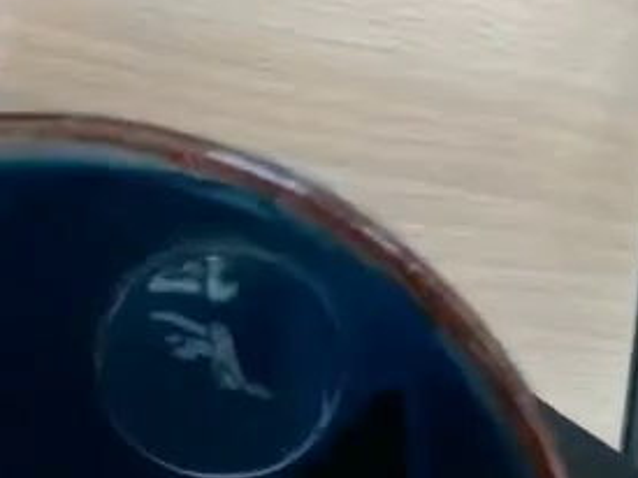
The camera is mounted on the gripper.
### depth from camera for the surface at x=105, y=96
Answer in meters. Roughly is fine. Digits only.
0.17

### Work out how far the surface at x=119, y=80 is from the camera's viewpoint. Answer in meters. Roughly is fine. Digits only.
0.17

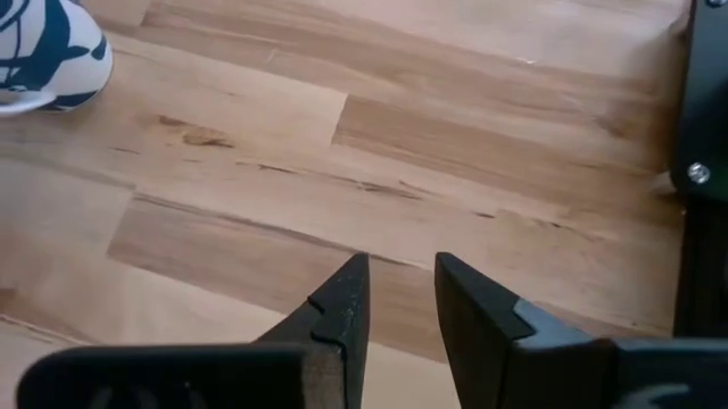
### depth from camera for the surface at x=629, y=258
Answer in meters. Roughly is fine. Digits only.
0.20

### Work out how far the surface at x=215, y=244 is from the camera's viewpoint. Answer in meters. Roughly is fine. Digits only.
0.21

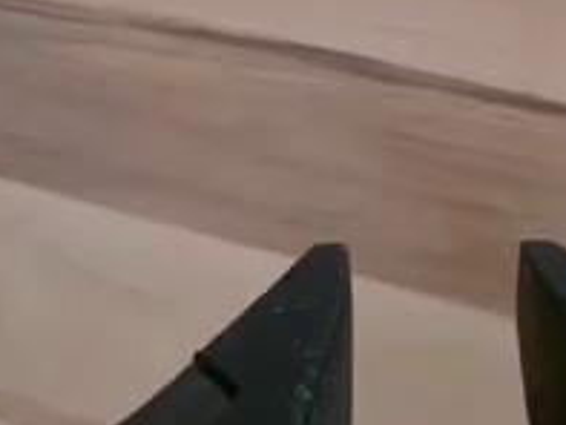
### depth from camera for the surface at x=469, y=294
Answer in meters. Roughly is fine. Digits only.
0.19

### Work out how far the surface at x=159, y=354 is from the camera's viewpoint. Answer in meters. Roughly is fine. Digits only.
0.20

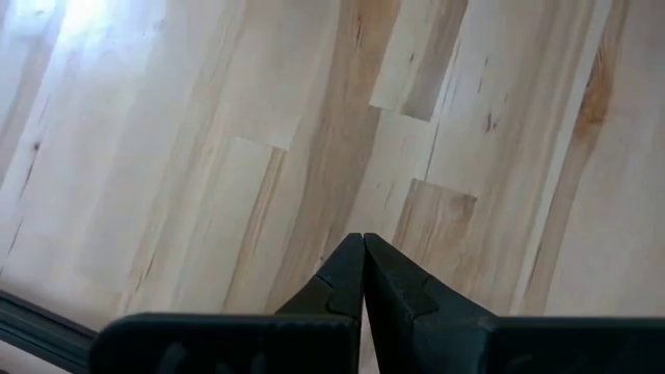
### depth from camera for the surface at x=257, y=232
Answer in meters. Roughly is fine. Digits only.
0.24

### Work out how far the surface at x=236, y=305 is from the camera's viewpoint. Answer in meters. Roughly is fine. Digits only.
0.24

